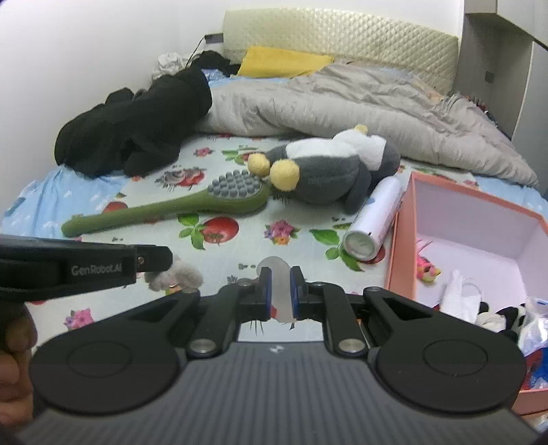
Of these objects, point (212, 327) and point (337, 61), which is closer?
point (212, 327)

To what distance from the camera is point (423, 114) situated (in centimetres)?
75.7

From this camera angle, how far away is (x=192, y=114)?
0.656m

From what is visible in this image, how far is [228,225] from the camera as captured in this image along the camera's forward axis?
44.4 cm

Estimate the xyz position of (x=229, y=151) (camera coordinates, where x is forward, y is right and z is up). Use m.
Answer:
(0.659, -0.132, 0.162)

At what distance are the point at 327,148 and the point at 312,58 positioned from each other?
58.41 inches

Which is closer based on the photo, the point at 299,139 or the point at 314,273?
the point at 314,273

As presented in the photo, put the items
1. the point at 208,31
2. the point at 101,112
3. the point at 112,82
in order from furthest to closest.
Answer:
the point at 208,31 > the point at 112,82 > the point at 101,112

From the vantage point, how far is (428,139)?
60.3 cm

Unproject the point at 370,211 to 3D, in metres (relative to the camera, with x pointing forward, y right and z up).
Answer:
(0.392, 0.149, 0.000)

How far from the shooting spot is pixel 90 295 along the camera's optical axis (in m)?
0.300

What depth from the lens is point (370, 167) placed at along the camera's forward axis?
1.543 ft

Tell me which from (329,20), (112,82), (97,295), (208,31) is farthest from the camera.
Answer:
(208,31)

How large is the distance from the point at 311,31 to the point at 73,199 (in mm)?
1809

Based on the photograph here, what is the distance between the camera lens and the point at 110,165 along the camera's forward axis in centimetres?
55.8

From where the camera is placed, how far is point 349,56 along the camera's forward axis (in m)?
1.563

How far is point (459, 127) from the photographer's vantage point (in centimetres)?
74.8

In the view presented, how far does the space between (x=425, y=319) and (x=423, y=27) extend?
2081 mm

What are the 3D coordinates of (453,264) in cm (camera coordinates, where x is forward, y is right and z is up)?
(36.0, 30.6, -9.3)

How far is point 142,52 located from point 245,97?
1314 millimetres

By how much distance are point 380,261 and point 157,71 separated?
195.9 cm

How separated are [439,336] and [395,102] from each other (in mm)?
949

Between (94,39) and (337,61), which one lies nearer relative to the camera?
(94,39)
